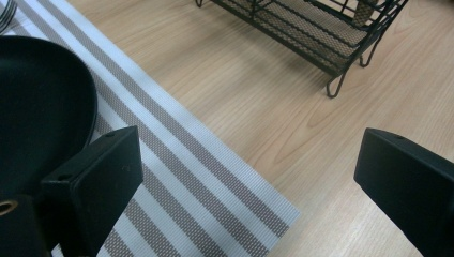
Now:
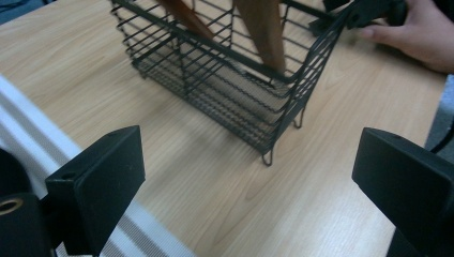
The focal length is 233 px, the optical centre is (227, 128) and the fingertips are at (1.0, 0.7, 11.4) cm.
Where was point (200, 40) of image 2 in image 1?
out of view
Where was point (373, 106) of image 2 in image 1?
[448, 54]
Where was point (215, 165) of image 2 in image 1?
[275, 91]
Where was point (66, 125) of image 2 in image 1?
[121, 41]
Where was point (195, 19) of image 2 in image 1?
out of view
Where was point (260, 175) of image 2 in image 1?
[323, 105]
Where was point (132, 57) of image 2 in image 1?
out of view
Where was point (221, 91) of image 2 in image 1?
[286, 18]
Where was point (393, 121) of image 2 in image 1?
out of view
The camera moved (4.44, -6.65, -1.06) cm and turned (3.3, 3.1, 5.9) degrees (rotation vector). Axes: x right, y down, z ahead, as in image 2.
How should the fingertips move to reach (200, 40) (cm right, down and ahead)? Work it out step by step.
Match in image 1: out of view, so can't triangulate
Depth by eye ≈ 16.5 cm
Right of the camera = (x - centre x) × depth / focal length = (200 - 227) × 16.5 / 233 = -1.9 cm
Down from the camera = (y - centre y) × depth / focal length = (40 - 128) × 16.5 / 233 = -6.2 cm
From the fingertips = (right, down, depth) - fingertips = (-1.9, -6.2, 16.5) - (1.0, 0.7, 11.4) = (-2.9, -6.9, 5.1) cm
Would the fingertips close on that exact spot? no
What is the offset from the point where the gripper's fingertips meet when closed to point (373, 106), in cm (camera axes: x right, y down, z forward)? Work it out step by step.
Match in image 1: (448, 54)
Lens distortion: small
Corrected for the turn = (448, 54) rotated by (-3.3, -3.1, -5.9) degrees = (414, 51)
Disparity in y = 51 - 106 = -55 px
Pixels from centre = 51 - 128 = -77 px
Depth = (focal length × move down - pixels from centre × move ahead) / disparity = (233 × (-6.65) - (-77) × (-1.06)) / (-55) = (-1549.45 - 81.62) / (-55) = -1631.07 / (-55) = 29.7 cm
Right of the camera ≈ 18.8 cm
Down from the camera ≈ -2.9 cm
From the fingertips = (right, down, depth) - fingertips = (18.8, -2.9, 29.7) - (1.0, 0.7, 11.4) = (17.8, -3.6, 18.3) cm
Would the fingertips close on that exact spot? no
